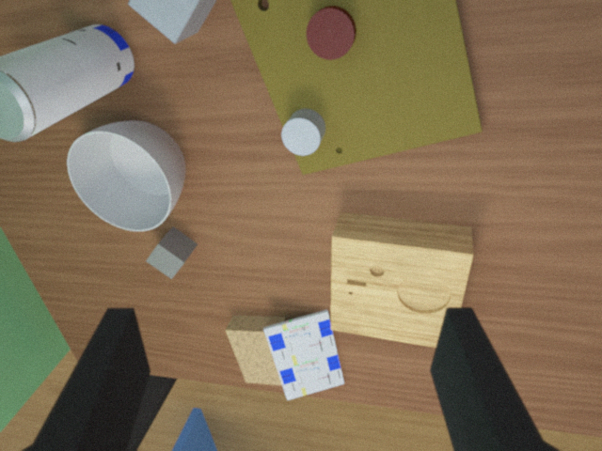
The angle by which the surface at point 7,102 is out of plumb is 90 deg.
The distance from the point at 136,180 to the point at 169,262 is 9.3 centimetres.
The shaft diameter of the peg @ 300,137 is 3.2 centimetres.
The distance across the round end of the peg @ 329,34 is 3.6 centimetres.
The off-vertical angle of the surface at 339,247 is 90 deg.
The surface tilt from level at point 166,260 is 0 deg.
